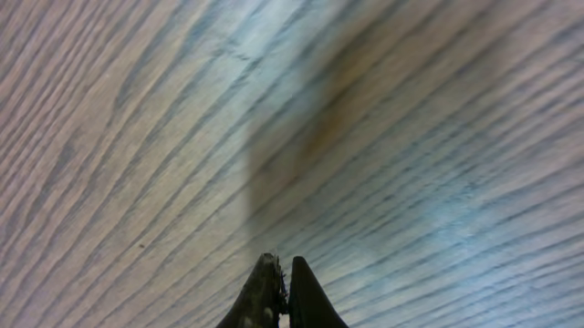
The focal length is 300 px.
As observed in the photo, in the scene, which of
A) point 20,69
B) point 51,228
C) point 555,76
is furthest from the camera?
point 51,228

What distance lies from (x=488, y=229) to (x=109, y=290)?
0.614 feet

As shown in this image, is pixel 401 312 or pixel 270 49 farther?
pixel 401 312

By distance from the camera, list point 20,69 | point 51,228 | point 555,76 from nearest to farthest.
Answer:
point 555,76 < point 20,69 < point 51,228

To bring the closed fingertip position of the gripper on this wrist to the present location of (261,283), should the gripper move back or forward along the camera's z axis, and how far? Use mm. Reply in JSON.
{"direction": "back", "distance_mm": 23}

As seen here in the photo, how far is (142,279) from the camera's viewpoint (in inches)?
6.04

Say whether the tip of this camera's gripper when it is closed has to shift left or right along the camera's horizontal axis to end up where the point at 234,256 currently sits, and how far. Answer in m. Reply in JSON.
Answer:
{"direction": "left", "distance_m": 0.026}

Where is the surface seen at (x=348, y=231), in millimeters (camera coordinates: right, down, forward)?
(25, 29, 125)

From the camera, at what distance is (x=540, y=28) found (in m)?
0.090

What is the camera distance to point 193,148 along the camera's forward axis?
12.2cm

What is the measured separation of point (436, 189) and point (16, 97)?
17.9 cm

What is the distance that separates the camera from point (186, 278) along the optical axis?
148 millimetres

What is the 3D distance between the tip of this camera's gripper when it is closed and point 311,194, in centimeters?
3.6

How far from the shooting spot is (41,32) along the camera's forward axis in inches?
4.53

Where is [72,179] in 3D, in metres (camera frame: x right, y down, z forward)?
(-0.102, 0.008, 0.138)

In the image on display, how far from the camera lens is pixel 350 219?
0.402 ft

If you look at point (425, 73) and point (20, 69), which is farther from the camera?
point (20, 69)

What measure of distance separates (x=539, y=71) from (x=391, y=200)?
0.064 meters

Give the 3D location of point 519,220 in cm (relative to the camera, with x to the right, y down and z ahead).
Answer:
(8.8, 2.2, 11.2)

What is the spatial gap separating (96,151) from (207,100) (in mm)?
60

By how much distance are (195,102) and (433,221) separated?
4.15 inches

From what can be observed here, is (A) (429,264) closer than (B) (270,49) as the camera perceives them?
No

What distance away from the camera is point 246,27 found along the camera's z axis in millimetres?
103

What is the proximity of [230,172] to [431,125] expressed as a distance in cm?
7.9

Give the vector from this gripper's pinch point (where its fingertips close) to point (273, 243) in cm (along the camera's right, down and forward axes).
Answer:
(-0.7, 0.2, 3.8)

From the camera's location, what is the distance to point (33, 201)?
0.147 meters

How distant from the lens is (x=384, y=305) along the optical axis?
0.445ft
